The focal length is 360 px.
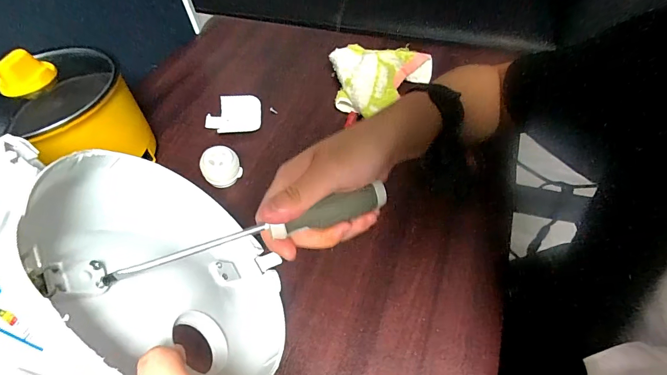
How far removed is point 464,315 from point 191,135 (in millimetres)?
430

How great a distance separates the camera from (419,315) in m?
0.333

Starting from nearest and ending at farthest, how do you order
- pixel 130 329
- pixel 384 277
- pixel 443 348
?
pixel 130 329
pixel 443 348
pixel 384 277

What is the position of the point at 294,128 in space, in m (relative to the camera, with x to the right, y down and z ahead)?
(-0.056, -0.086, 0.518)

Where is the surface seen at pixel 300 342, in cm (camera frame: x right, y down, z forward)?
(-3.1, 14.3, 32.7)

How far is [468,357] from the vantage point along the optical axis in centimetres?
30.8

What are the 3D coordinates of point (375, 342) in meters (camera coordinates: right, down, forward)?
(0.038, 0.141, 0.323)

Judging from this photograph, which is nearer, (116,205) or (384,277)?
(116,205)

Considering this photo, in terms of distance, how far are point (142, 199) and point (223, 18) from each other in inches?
23.29

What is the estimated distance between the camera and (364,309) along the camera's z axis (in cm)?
34.4

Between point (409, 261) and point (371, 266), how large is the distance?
0.131 feet

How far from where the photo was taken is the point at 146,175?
1.029ft

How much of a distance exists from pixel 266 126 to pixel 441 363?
0.372 metres

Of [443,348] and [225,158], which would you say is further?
[225,158]

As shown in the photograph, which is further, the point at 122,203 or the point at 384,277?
the point at 384,277

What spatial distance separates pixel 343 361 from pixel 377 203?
6.09 inches

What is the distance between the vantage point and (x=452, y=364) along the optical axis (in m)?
0.306

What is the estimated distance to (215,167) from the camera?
430mm

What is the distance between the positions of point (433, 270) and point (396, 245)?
46 millimetres

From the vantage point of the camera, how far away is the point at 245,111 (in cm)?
52.9

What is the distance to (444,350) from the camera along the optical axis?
1.029 feet

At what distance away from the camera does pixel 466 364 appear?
305 millimetres

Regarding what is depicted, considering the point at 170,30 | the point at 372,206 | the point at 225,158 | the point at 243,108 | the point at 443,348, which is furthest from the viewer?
the point at 170,30
